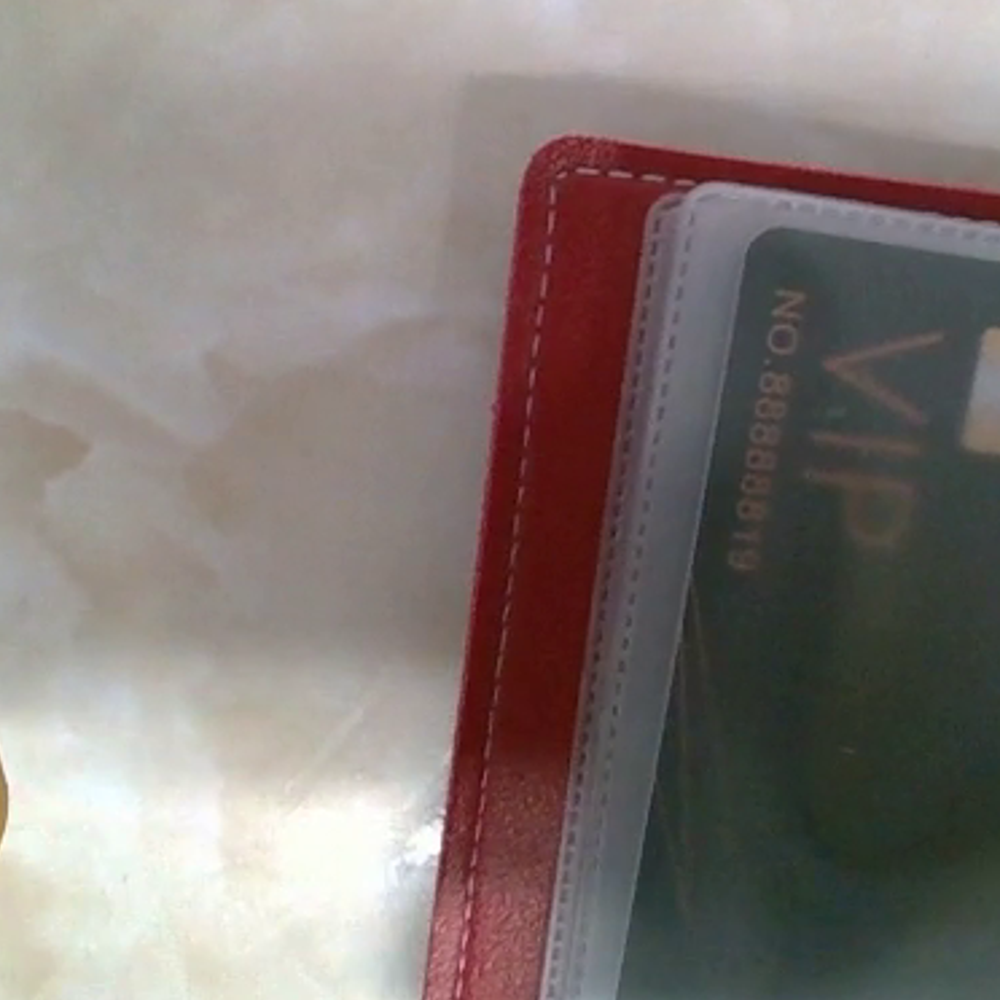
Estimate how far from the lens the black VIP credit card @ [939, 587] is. roughly 9 centimetres
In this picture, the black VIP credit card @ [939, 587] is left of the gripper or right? right
